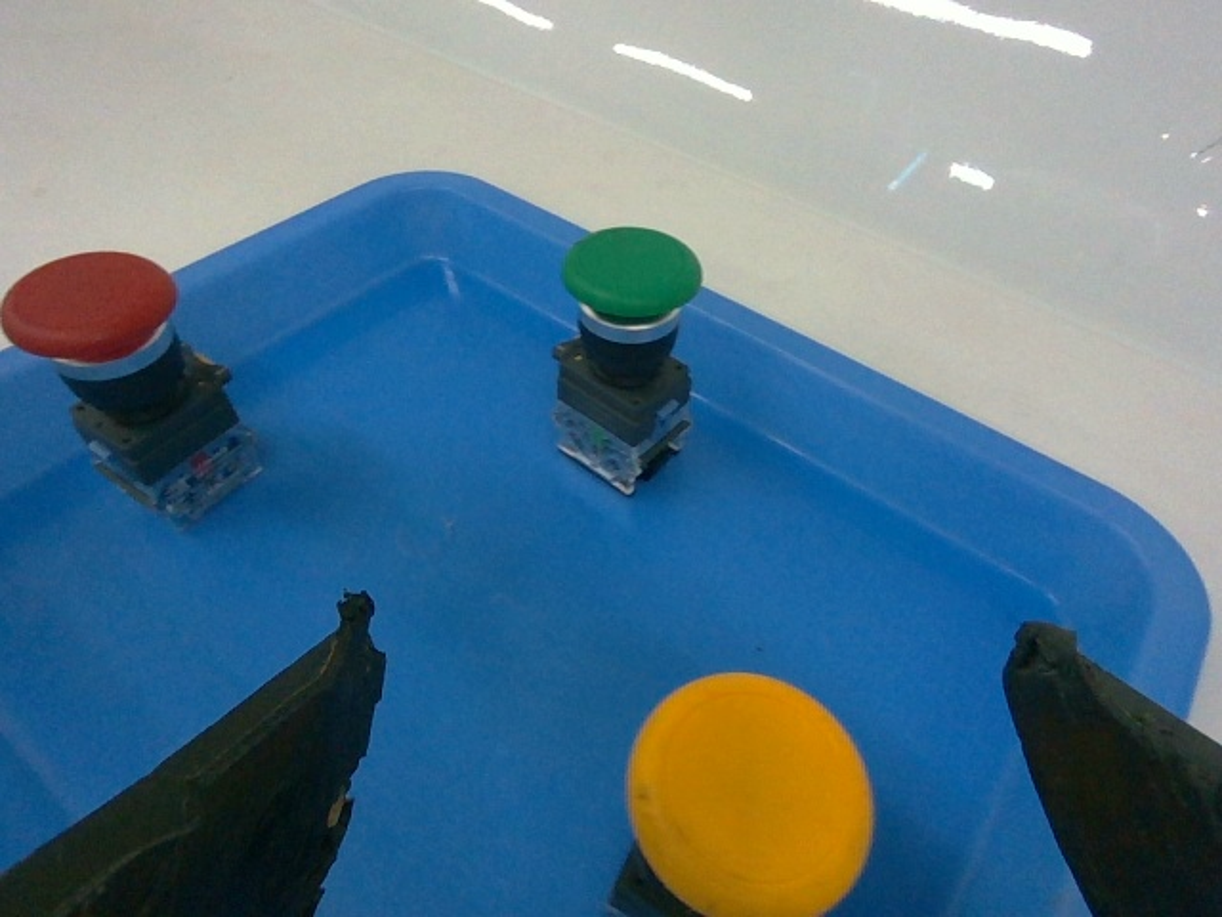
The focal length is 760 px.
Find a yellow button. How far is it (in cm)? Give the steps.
Pixel: (751, 784)
Edges: (629, 794), (871, 794)
Size in the image = 871 - 629 = 242 px
Actual size ≈ 3.8 cm
Depth = focal length · actual size / size in the image = 760 · 3.8 / 242 = 11.9 cm
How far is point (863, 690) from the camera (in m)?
0.210
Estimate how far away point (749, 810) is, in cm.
11.3
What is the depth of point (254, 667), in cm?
20.3
